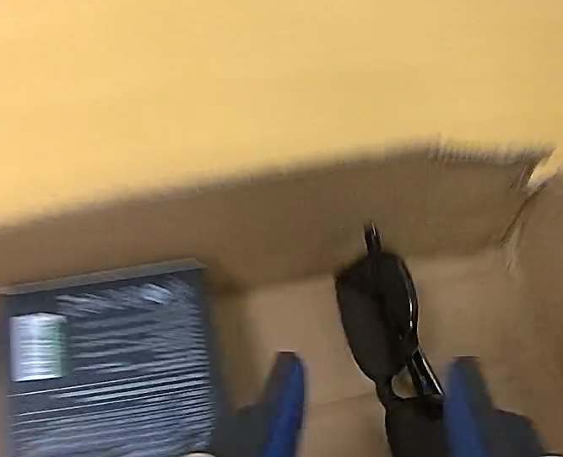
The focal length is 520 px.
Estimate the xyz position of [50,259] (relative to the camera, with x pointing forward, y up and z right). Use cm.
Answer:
(21.1, -1.3, -10.2)

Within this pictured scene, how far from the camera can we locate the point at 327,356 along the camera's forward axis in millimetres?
250

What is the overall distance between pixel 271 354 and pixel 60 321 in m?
0.102

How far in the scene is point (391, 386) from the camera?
0.739 feet

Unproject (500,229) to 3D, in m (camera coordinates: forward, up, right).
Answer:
(0.278, -0.001, 0.125)

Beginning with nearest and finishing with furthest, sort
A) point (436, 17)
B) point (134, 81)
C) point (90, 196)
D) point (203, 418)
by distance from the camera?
1. point (203, 418)
2. point (90, 196)
3. point (134, 81)
4. point (436, 17)

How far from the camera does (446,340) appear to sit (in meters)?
0.257

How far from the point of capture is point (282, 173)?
214mm

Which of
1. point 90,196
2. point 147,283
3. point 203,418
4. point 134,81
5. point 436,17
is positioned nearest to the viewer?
point 203,418

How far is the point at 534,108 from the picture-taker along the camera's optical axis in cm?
37.4

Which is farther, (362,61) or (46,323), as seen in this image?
(362,61)

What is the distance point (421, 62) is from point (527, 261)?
20.3 centimetres

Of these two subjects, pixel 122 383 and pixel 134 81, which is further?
pixel 134 81

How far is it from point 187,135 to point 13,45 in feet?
0.660

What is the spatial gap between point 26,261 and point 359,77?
27.1 centimetres

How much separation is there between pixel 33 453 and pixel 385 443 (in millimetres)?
157

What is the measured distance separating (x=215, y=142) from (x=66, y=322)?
164 mm

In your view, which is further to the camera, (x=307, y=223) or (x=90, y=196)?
(x=90, y=196)

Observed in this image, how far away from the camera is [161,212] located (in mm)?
211

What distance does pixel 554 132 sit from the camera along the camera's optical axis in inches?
14.22

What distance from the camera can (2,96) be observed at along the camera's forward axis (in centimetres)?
34.7

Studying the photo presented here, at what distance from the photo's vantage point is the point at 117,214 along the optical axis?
0.675 ft

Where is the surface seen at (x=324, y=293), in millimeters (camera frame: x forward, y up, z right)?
(268, -34, 22)
